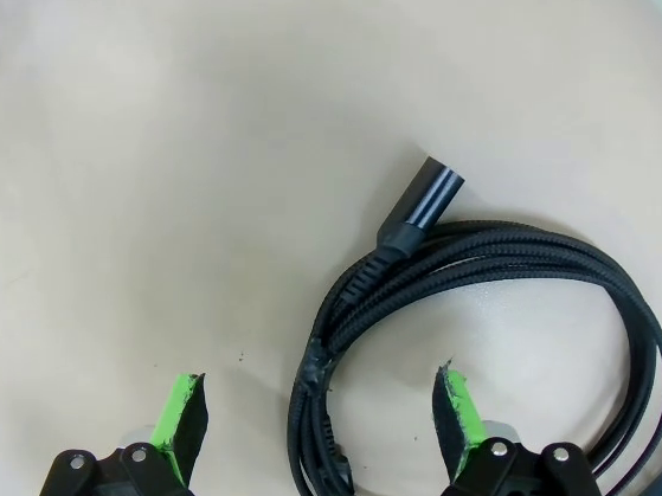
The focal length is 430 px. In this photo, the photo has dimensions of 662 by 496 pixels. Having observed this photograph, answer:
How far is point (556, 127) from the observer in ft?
0.450

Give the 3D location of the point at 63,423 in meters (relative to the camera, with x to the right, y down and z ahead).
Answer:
(-0.135, 0.087, 0.173)

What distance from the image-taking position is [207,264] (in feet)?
0.497

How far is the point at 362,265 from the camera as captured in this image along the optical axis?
141 millimetres

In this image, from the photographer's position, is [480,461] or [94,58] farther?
[94,58]

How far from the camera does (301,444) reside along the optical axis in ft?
0.529

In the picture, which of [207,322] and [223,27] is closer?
[223,27]

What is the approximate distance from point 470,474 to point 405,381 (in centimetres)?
8.0

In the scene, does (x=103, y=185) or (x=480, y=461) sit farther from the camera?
(x=103, y=185)

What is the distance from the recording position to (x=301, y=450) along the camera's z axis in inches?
6.40

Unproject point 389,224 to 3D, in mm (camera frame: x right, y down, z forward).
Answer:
(18, -8, 135)

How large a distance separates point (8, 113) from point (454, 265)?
18.7 cm

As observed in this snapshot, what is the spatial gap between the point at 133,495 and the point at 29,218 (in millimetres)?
126

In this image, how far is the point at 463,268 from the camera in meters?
0.137

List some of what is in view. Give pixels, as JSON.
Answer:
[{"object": "loose ring", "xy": [479, 324]}]

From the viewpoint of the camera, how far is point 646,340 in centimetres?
14.5

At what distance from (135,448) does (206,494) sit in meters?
0.119

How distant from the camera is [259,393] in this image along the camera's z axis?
0.165m
